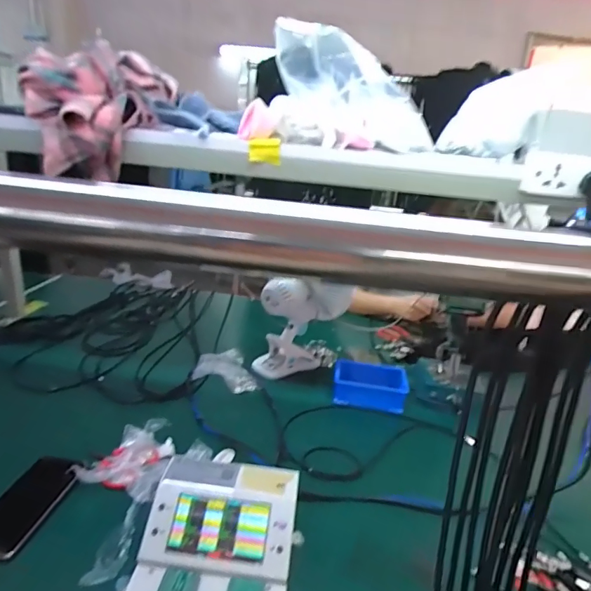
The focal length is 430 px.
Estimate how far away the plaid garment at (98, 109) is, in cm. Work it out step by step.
Endpoints: (20, 92), (177, 92)
True size: about 23.0 cm
Apparent size = 177 - 20 = 157 px
Depth = focal length * true size / apparent size = 430 * 23.0 / 157 = 63.0 cm
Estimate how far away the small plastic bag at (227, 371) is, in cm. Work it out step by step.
Endpoints: (195, 366), (258, 386)
True size: about 14.2 cm
Apparent size = sqrt((258 - 195)^2 + (386 - 366)^2) = 66 px
Depth = focal length * true size / apparent size = 430 * 14.2 / 66 = 92.5 cm
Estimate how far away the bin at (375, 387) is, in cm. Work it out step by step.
Endpoints: (333, 381), (409, 391)
True size: about 16.3 cm
Apparent size = sqrt((409 - 333)^2 + (391 - 381)^2) = 77 px
Depth = focal length * true size / apparent size = 430 * 16.3 / 77 = 91.0 cm
